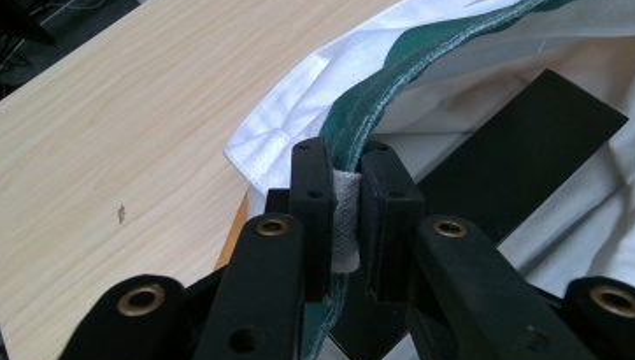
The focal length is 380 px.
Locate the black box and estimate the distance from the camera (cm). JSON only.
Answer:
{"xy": [504, 165], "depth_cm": 19.4}

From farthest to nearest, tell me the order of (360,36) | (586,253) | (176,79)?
(176,79) > (360,36) > (586,253)

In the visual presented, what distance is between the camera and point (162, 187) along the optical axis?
299 millimetres

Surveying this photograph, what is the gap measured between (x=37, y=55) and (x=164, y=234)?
62.24 inches

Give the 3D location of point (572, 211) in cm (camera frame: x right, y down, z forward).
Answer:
(15.2, 1.9, 22.7)

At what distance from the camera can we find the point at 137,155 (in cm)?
31.8

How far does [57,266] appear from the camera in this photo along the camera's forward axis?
285mm

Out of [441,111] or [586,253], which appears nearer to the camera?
[586,253]

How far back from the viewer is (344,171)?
4.32 inches

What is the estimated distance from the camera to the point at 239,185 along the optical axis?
28.7cm

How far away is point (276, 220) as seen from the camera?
7.9 centimetres

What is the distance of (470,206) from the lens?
0.620 feet

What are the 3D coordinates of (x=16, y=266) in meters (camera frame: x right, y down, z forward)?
(-0.233, 0.067, 0.292)

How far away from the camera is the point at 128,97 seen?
35.1 cm

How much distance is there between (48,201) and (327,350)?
10.26 inches

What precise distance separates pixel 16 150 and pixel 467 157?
0.388m

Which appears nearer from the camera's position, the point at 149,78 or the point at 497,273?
the point at 497,273

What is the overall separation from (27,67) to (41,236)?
4.860ft
